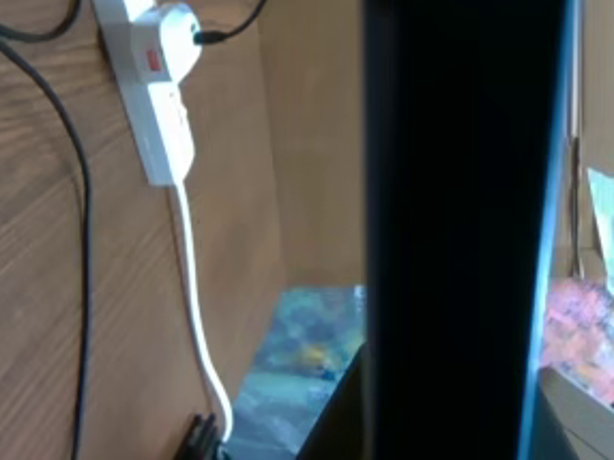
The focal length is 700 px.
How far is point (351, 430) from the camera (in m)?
0.074
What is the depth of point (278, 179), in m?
1.038
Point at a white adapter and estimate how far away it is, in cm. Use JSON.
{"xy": [149, 31], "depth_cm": 50.6}
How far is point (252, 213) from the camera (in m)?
0.892
